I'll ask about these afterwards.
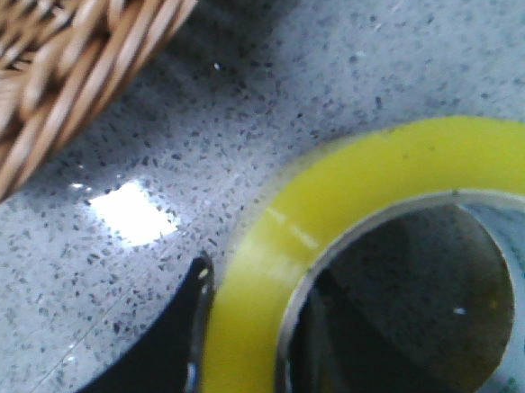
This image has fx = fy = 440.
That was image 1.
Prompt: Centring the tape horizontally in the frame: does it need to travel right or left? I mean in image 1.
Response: Left.

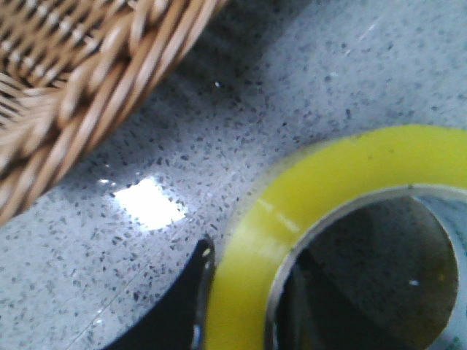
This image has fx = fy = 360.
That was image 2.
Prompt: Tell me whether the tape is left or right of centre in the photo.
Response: Right.

